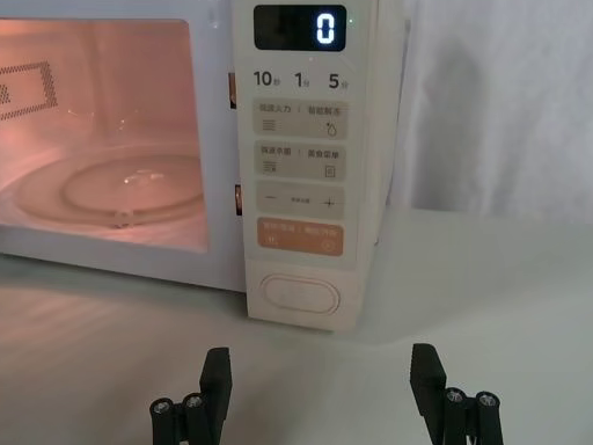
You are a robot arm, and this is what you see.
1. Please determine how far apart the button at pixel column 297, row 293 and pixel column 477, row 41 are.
about 404 millimeters
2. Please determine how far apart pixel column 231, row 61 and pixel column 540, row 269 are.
about 347 millimeters
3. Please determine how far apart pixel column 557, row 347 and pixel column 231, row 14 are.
about 324 millimeters
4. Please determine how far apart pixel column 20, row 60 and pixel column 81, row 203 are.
about 189 millimeters
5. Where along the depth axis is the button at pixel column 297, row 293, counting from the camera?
about 326 millimeters
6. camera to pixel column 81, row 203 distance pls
about 448 millimeters
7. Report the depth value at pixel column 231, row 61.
about 266 millimeters
